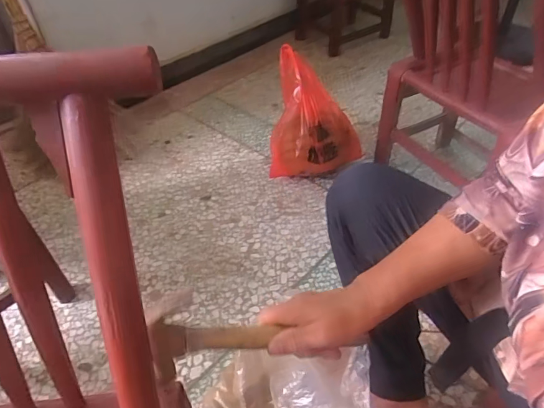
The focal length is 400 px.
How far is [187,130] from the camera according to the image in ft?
4.41

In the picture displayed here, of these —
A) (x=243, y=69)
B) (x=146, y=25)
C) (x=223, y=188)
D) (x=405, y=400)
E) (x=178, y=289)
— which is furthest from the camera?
(x=243, y=69)

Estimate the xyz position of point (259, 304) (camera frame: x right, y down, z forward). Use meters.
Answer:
(-0.028, 0.220, 0.876)

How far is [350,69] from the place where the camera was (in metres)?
1.61

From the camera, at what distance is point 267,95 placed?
1.48 meters

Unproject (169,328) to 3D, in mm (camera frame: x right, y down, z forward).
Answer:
(-102, 125, 401)

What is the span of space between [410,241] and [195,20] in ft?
4.41

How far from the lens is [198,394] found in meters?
0.75

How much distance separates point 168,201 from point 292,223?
35.1 centimetres

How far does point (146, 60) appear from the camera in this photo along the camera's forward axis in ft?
0.97

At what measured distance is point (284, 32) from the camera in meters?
1.81

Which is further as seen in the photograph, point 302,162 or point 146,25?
point 146,25

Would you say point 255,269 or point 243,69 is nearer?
point 255,269

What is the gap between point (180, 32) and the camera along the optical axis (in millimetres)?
1457

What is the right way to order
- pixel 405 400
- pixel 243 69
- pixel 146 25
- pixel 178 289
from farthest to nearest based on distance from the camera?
pixel 243 69 → pixel 146 25 → pixel 178 289 → pixel 405 400

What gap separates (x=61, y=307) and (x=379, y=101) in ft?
3.87

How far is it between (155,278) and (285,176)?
45.5 centimetres

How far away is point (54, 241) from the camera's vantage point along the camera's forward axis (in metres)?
1.02

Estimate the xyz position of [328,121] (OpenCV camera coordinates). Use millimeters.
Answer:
(151, -219, 1064)

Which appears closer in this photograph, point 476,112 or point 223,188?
point 476,112

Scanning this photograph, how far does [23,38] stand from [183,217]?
2.162 feet

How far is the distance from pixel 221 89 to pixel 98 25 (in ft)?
1.53

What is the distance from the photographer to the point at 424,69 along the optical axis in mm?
948
